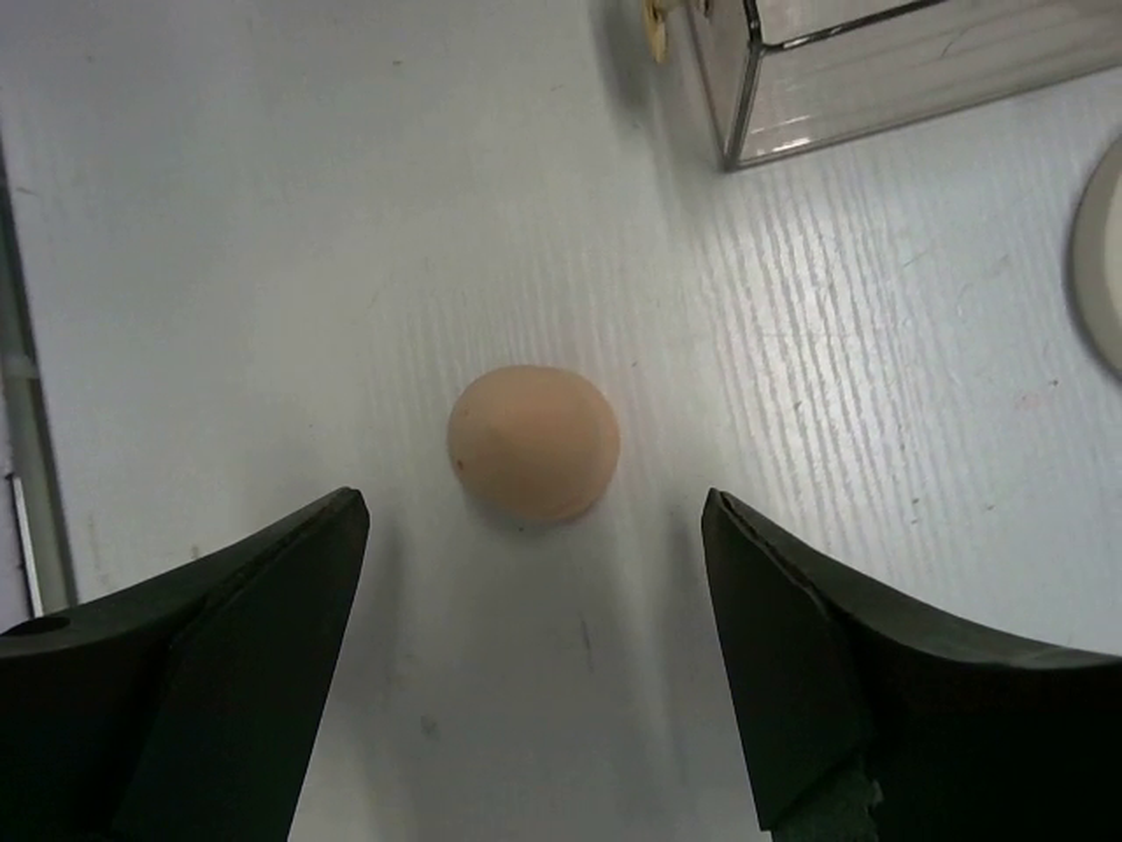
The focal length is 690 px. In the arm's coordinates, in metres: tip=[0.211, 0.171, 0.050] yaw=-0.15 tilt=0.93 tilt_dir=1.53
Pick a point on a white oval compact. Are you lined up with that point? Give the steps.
White oval compact: pixel (1089, 272)
Spot straight below the gripper: (532, 507)
Offset right in the image ≈ 0.129 m
Offset up in the image ≈ 0.055 m
Image right, in the arm's axes = (cos(yaw), sin(yaw)) = (cos(-0.15), sin(-0.15)) = (0.989, -0.149)
Image up, in the arm's axes = (-sin(yaw), cos(yaw)) = (0.149, 0.989)
Move = offset right · image right + offset up · image up = 0.129 · (0.989, -0.149) + 0.055 · (0.149, 0.989) = (0.136, 0.035) m
Target = tip + move = (0.211, 0.171) + (0.136, 0.035) = (0.347, 0.206) m
Length of the move = √(0.136² + 0.035²) = 0.140 m
Lined up (within 0.02 m)? 0.140 ≥ 0.02, so no
